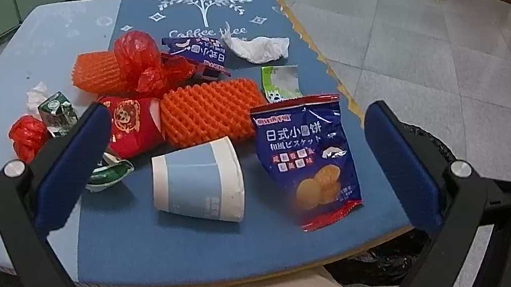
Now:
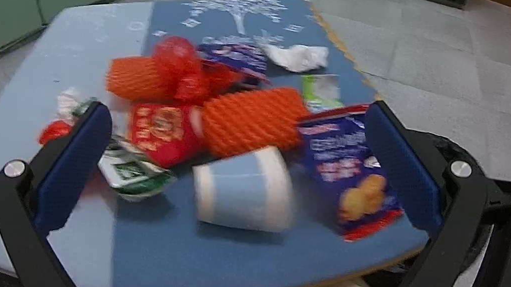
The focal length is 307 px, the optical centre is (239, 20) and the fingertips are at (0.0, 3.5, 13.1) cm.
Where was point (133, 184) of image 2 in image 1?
[95, 174]
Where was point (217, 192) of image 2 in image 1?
[171, 182]
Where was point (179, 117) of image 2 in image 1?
[139, 109]
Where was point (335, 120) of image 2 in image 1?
[291, 110]
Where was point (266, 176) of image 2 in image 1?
[220, 166]
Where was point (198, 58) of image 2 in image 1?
[158, 52]
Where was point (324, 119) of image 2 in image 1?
[279, 109]
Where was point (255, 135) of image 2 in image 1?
[211, 126]
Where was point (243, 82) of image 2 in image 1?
[203, 74]
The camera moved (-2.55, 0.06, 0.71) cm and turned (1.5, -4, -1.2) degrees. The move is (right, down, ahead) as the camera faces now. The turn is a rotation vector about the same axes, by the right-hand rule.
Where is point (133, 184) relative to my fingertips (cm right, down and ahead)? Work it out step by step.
Same point in image 1: (95, 174)
Lens distortion: too large to triangulate
Depth by eye ~ 23.0 cm
Right of the camera ~ -9.2 cm
Down from the camera ~ 14.4 cm
Offset = (right, down, depth) - fingertips = (-9.2, 14.4, 23.0) - (0.0, 3.5, 13.1) = (-9.2, 10.9, 9.9) cm
Is that point where the fingertips would close? no
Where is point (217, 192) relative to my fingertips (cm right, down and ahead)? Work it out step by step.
Same point in image 1: (171, 182)
Lens distortion: too large to triangulate
Depth by eye ~ 22.0 cm
Right of the camera ~ -1.7 cm
Down from the camera ~ 14.0 cm
Offset = (right, down, depth) - fingertips = (-1.7, 14.0, 22.0) - (0.0, 3.5, 13.1) = (-1.7, 10.5, 8.9) cm
Is that point where the fingertips would close? no
